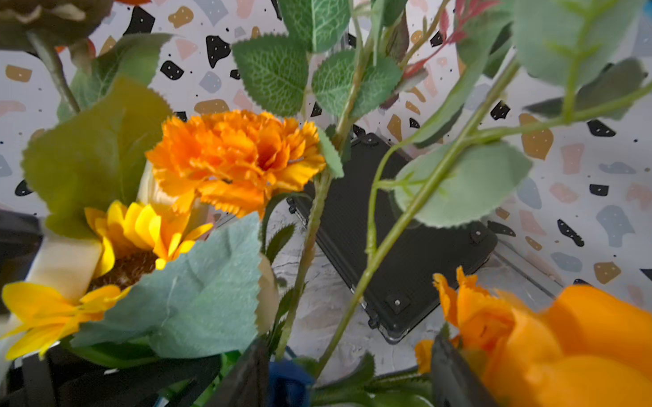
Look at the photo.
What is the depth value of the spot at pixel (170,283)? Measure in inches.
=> 5 in
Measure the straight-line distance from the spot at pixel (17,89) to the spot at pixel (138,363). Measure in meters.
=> 0.36 m
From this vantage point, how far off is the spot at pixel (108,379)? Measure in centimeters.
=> 16 cm
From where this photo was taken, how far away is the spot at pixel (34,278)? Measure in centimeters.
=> 12 cm
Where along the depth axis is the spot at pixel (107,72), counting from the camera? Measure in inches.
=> 7 in
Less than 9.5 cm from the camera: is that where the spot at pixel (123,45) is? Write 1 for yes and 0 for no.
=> 0
